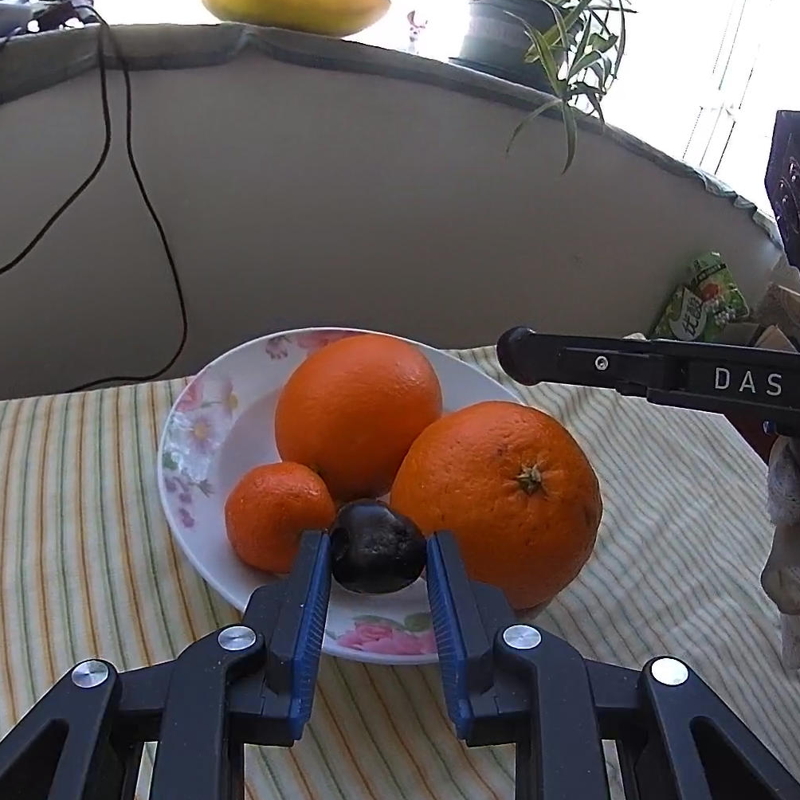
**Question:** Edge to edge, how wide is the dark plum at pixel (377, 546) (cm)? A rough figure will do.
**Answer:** About 2 cm

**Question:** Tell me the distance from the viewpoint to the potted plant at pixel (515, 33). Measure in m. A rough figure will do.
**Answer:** About 0.39 m

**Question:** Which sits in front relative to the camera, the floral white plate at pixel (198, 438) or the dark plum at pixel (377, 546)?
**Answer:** The dark plum

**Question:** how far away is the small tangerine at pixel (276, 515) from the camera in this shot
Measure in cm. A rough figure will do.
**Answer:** About 15 cm

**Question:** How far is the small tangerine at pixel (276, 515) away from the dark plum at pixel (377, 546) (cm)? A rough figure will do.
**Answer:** About 5 cm

